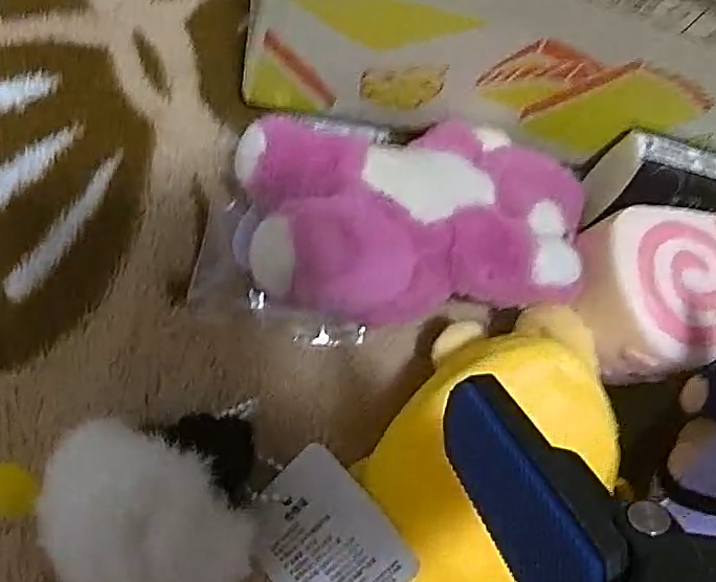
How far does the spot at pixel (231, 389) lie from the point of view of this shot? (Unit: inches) 7.8 in
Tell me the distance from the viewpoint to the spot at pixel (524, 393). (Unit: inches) 7.0 in
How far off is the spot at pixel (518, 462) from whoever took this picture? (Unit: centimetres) 9.2 cm
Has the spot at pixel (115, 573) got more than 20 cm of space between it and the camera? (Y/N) N
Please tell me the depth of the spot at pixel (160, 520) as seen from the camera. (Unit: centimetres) 14.1 cm
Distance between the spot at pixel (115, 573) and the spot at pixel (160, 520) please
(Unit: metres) 0.019 m
